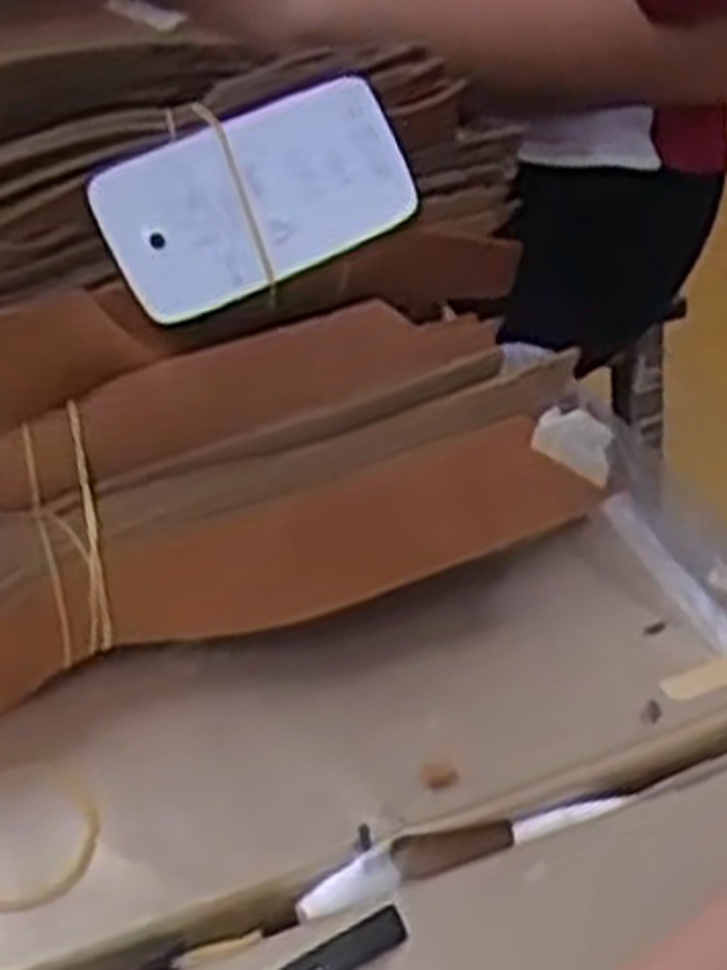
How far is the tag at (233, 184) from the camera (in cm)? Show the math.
Opposite edges: (114, 261), (395, 134)
Real size ≈ 10.2 cm
Size in pixels = √((395 - 114)² + (261 - 134)²) = 308 px
Focal length ≈ 1550 px
Depth = focal length × real size / size in pixels = 1550 × 10.2 / 308 = 51.3 cm
